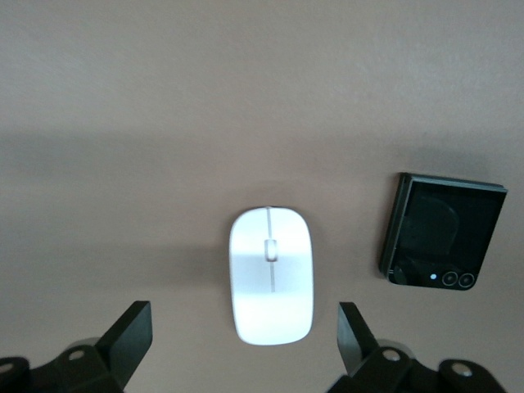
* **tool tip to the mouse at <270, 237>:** 6.2 cm
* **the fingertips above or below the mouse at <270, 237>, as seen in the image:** below
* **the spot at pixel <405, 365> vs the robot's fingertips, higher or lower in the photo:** lower
